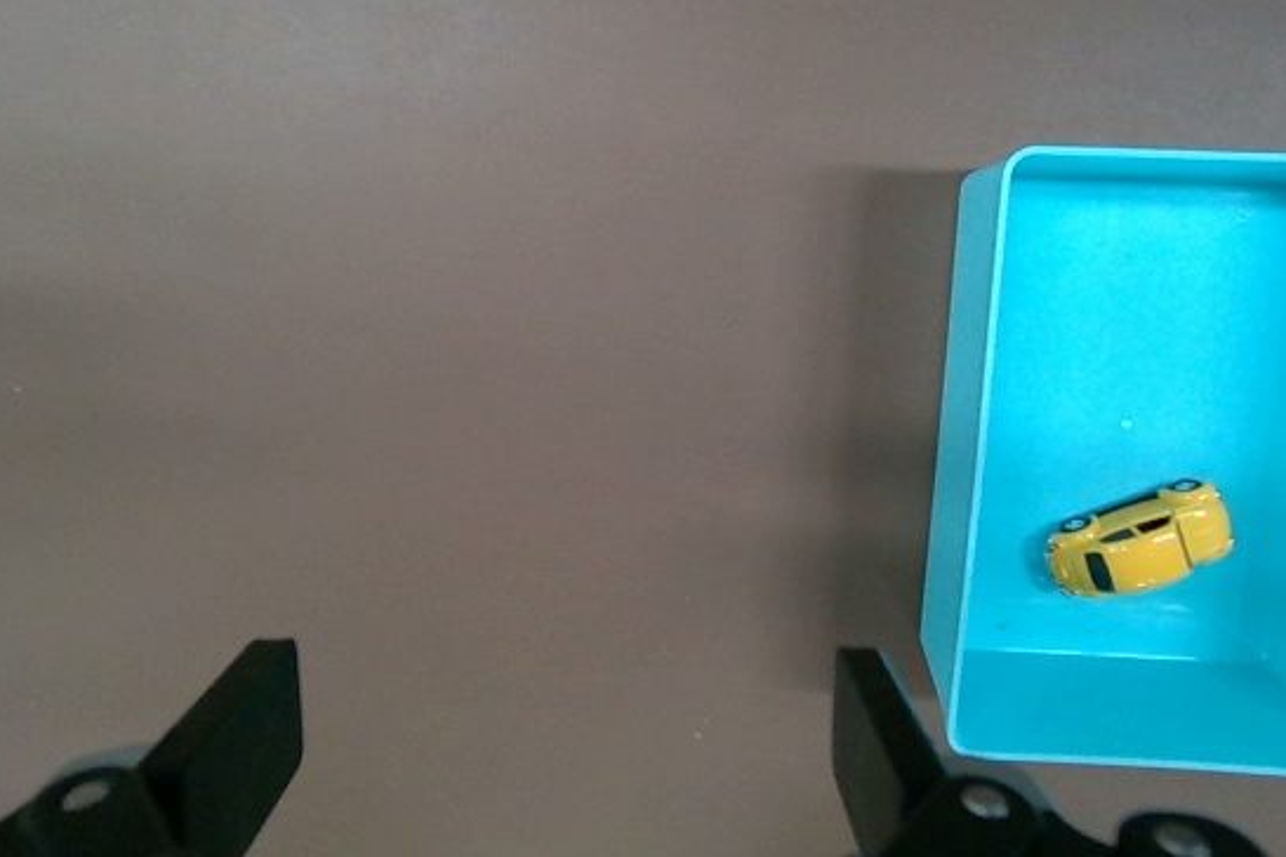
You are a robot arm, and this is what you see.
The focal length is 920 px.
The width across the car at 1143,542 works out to 51 millimetres.
